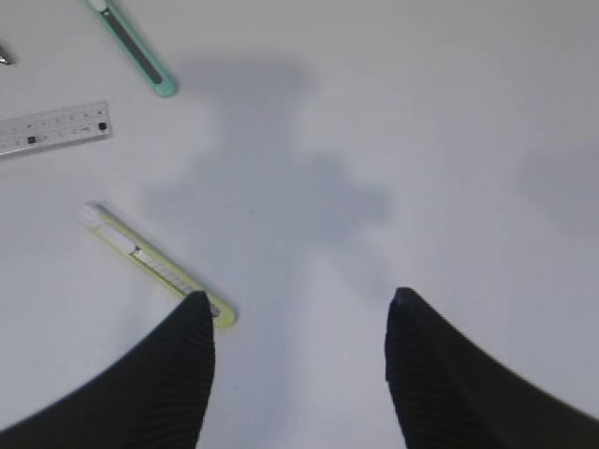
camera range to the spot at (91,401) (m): 0.072
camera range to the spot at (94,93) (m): 0.336
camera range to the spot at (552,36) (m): 0.326
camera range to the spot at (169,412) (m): 0.084
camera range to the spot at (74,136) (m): 0.330
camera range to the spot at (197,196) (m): 0.322
